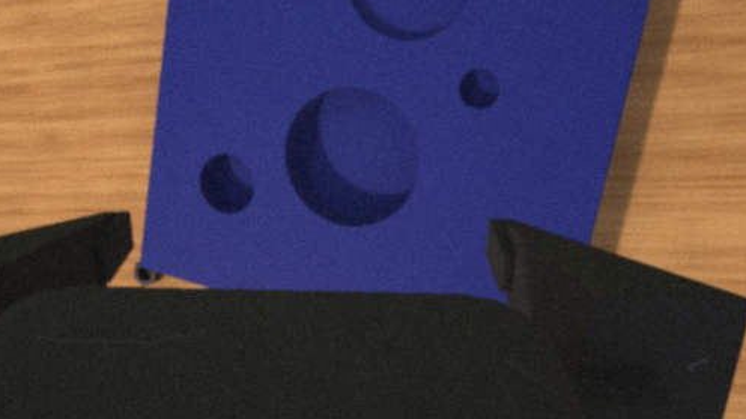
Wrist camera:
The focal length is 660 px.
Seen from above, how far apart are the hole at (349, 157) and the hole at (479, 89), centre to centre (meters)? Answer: ~0.05 metres
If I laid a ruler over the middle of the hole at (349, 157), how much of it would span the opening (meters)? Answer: ~0.05 metres
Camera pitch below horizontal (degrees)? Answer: ~69 deg
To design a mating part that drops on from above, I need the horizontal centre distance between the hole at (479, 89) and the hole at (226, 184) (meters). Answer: ~0.09 metres
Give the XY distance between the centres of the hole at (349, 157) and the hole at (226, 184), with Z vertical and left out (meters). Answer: ~0.05 metres
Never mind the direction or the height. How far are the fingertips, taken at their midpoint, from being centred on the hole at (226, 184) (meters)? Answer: ~0.06 metres
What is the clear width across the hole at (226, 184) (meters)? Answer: ~0.02 metres
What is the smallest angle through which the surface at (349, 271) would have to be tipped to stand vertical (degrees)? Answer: ~90 deg
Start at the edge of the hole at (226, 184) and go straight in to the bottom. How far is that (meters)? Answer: ~0.01 metres
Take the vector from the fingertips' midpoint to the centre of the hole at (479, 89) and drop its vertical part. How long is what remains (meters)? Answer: ~0.04 metres
